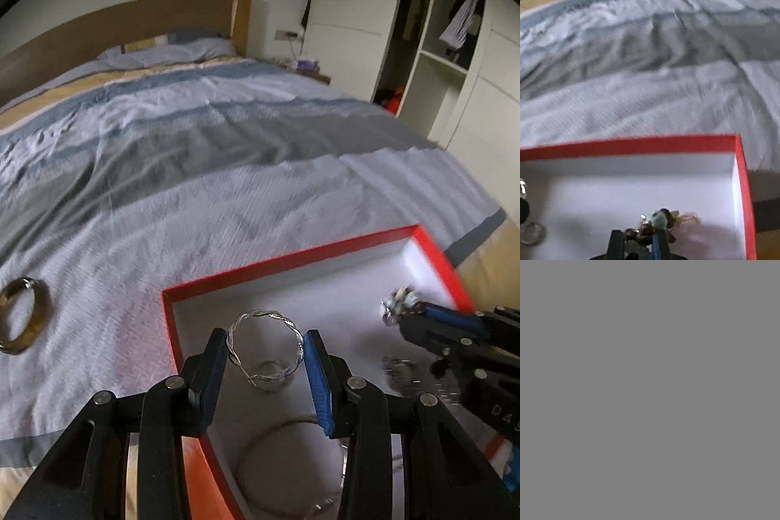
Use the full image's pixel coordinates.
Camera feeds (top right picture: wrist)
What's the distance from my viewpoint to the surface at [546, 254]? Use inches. 5.8in
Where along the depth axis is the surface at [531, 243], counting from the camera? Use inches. 6.1in
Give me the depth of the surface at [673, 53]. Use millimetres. 315mm
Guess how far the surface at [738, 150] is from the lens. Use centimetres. 14.0cm
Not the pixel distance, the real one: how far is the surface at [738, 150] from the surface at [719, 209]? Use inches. 1.7in
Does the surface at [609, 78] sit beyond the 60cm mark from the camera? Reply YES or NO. NO
